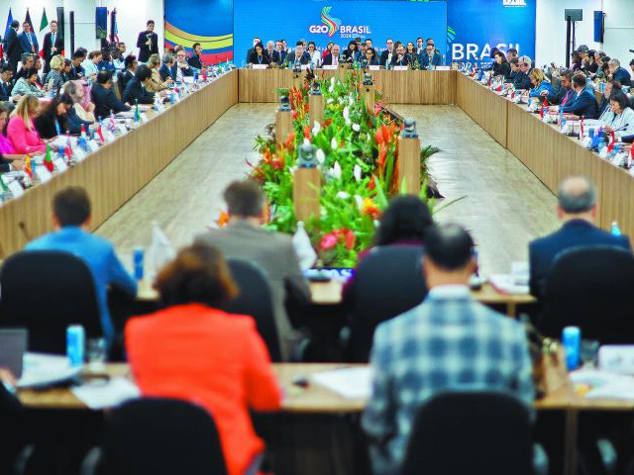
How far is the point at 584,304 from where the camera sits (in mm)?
4199

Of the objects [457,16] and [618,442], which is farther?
[457,16]

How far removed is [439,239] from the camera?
2656mm

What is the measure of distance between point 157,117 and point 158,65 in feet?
13.0

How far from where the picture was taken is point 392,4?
23.1 m

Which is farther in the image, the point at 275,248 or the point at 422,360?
the point at 275,248

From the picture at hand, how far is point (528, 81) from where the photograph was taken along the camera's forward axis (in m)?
16.3

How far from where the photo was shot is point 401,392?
259 centimetres

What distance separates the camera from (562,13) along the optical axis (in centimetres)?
2366

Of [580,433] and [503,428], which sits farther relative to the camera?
[580,433]

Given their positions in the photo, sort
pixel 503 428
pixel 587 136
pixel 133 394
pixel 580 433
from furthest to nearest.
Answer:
pixel 587 136 > pixel 580 433 > pixel 133 394 > pixel 503 428

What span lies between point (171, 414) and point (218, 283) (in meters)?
0.46

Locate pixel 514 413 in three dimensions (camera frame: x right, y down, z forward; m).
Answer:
(0.41, 0.36, 2.40)

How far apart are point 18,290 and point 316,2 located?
64.4 ft

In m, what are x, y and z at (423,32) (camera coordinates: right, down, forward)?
(2.13, -4.11, 23.22)

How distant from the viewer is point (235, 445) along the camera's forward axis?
2821mm

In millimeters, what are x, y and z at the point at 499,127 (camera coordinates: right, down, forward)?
(2257, -1365, 14321)

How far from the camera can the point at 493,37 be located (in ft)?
77.9

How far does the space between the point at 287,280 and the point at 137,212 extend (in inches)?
234

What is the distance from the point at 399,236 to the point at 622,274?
2.68 ft

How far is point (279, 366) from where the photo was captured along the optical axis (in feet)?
12.0

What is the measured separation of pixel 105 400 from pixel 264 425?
0.46 metres

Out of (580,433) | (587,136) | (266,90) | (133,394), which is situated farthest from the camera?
(266,90)
